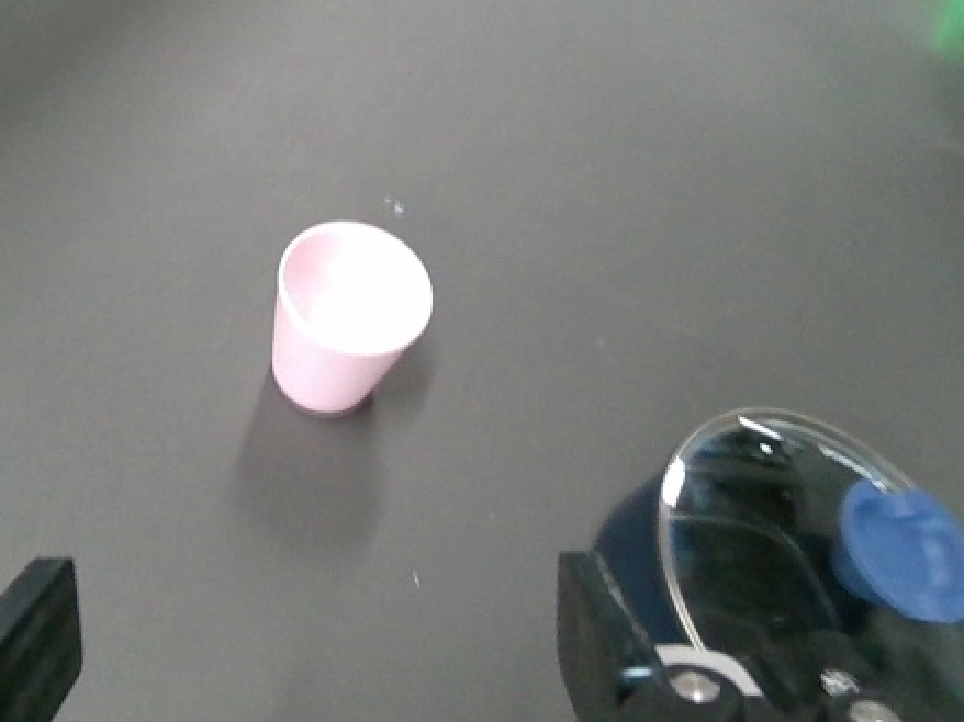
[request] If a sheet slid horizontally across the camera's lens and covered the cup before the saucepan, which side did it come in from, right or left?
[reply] left
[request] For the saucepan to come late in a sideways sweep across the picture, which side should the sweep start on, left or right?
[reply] left
